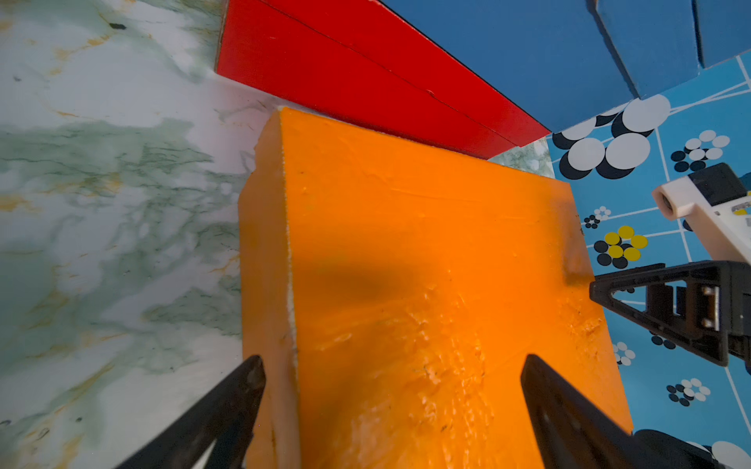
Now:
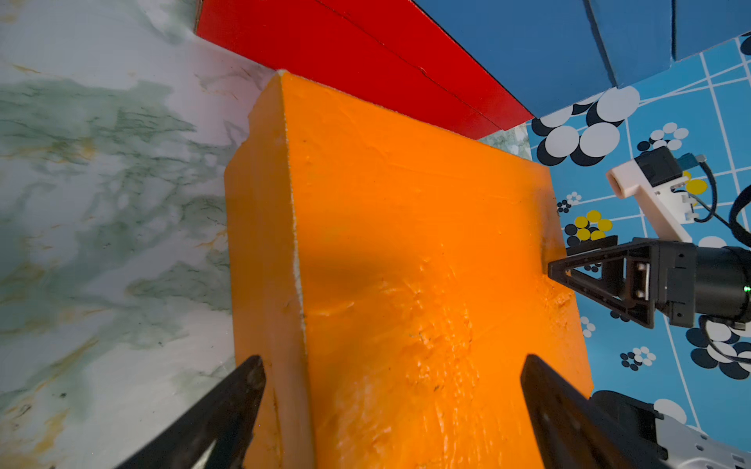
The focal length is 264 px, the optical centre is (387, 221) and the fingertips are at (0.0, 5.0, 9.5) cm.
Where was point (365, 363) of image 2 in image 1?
[363, 401]
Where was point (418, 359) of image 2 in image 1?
[423, 396]
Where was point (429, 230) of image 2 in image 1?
[435, 256]
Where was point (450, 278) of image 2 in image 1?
[458, 306]
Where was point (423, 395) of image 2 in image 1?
[428, 436]
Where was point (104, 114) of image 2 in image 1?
[131, 150]
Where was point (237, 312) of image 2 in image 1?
[246, 337]
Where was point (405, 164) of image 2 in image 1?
[409, 189]
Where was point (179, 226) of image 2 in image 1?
[194, 252]
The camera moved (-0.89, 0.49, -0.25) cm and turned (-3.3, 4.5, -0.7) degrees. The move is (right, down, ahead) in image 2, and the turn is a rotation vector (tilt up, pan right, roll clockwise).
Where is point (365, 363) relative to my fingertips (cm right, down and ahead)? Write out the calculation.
Same point in image 1: (363, 401)
Lens distortion: small
Corrected for the turn = (363, 401) rotated by (3.3, -4.5, 0.7) degrees = (341, 381)
Shift in x = 341 - 365 = -24 px
Pixels from centre = 341 - 387 = -46 px
Depth = (focal length * move right - pixels from centre * move ahead) / shift = (264 * (-0.89) - (-46) * (-0.25)) / (-24) = (-234.96 - 11.5) / (-24) = -246.46 / (-24) = 10.3 cm
Right of the camera ~ -0.9 cm
Down from the camera ~ 5.3 cm
Offset = (right, down, depth) - fingertips = (-0.9, 5.3, 10.3) - (0.0, 5.0, 9.5) = (-0.9, 0.3, 0.8) cm
Between the fingers? maybe
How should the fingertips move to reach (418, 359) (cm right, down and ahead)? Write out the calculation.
Same point in image 1: (423, 396)
Lens distortion: small
Corrected for the turn = (423, 396) rotated by (3.3, -4.5, 0.7) degrees = (399, 374)
Shift in x = 399 - 418 = -19 px
Pixels from centre = 399 - 387 = 12 px
Depth = (focal length * move right - pixels from centre * move ahead) / shift = (264 * (-0.89) - 12 * (-0.25)) / (-19) = (-234.96 - (-3)) / (-19) = -231.96 / (-19) = 12.2 cm
Right of the camera ~ 1.4 cm
Down from the camera ~ 6.0 cm
Offset = (right, down, depth) - fingertips = (1.4, 6.0, 12.2) - (0.0, 5.0, 9.5) = (1.4, 1.0, 2.7) cm
Between the fingers? no
